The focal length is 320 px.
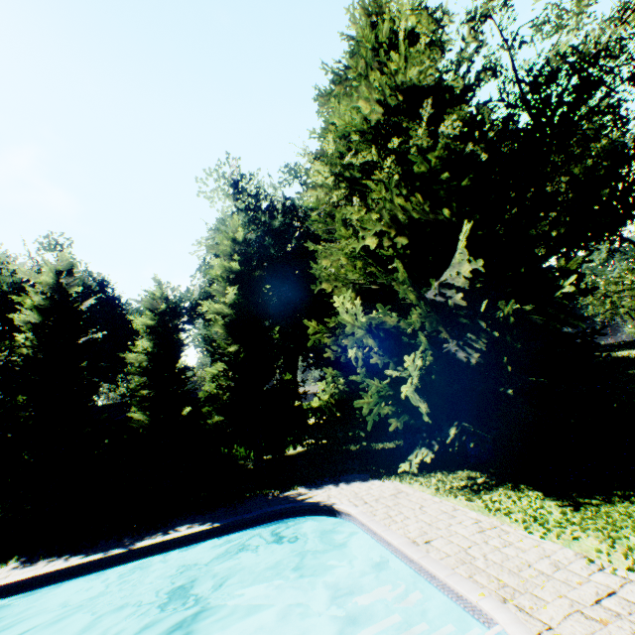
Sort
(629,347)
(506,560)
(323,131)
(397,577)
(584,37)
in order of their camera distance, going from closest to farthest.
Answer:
(506,560) < (397,577) < (584,37) < (323,131) < (629,347)

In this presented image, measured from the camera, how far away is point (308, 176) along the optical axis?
61.0 feet

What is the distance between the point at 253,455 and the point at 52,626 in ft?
42.2

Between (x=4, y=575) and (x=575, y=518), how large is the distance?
15.8m

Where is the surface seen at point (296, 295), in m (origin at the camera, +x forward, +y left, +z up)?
(34.44, 2.31, 2.42)

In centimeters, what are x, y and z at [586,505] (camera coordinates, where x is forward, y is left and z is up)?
(800, -678, -474)

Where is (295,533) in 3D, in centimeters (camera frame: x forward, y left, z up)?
(1124, 79, -764)

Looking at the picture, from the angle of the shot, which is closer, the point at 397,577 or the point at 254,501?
the point at 397,577

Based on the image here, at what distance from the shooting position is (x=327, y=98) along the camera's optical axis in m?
20.8

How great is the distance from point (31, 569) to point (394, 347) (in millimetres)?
13951

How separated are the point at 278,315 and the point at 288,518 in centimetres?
2214

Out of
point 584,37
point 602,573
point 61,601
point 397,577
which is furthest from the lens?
point 584,37

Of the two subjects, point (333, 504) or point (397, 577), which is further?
point (333, 504)

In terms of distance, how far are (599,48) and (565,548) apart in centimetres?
1569

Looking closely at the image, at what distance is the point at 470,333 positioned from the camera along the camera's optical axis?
1070cm

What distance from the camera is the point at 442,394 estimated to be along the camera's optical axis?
12156mm

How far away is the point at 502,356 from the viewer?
11.2 m

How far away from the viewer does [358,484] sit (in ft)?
42.0

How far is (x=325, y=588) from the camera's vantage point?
31.8ft

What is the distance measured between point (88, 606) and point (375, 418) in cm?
1041

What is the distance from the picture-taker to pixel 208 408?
66.4 feet

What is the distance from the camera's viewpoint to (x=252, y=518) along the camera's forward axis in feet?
36.4
